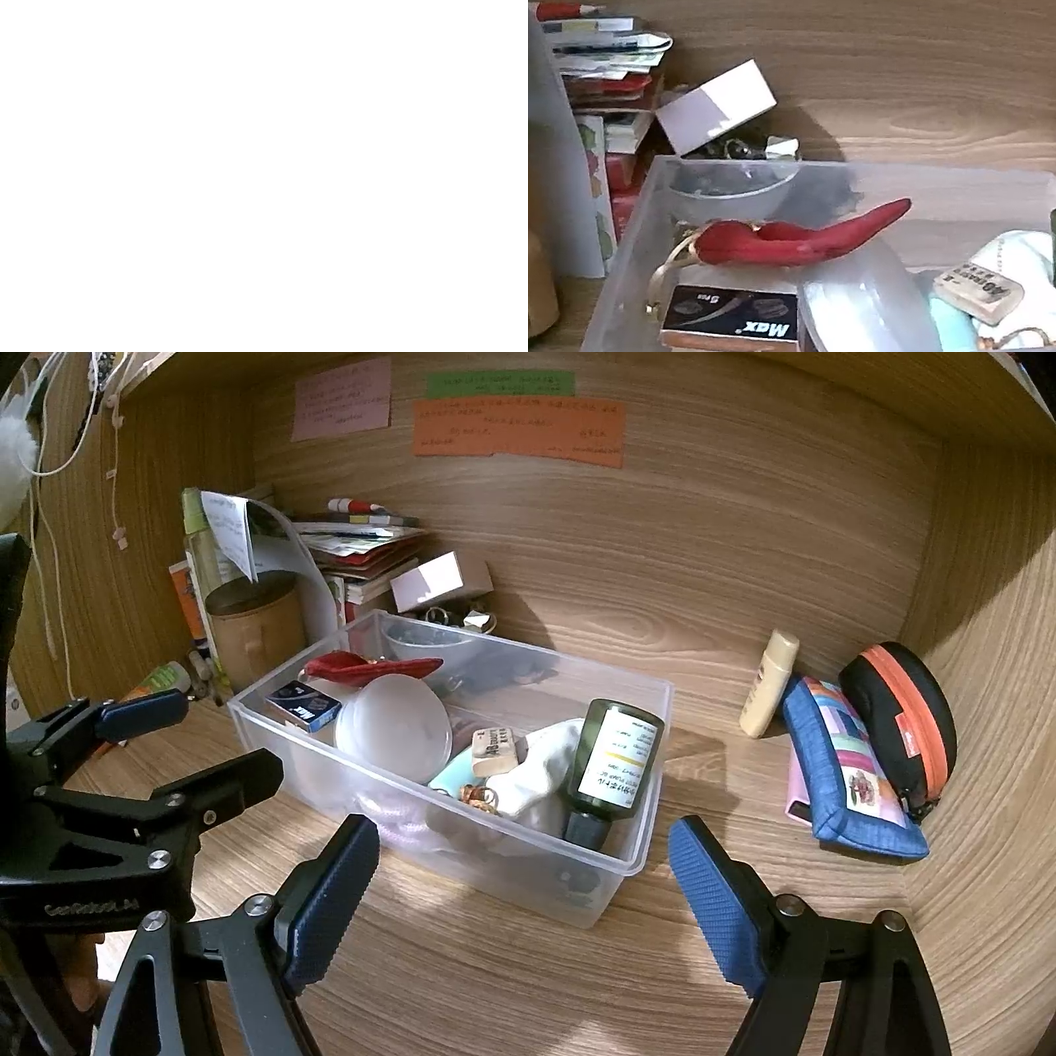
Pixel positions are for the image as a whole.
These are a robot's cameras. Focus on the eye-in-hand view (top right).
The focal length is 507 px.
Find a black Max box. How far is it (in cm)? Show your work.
Pixel: (734, 327)
Endpoints: (663, 315), (800, 325)
Size in the image = √((800 − 663)² + (325 − 315)²) = 137 px
True size ≈ 4.7 cm
Depth = focal length × true size / size in the image = 507 × 4.7 / 137 = 17.4 cm
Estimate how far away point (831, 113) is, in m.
0.382
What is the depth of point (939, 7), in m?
0.343
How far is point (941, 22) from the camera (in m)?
0.350
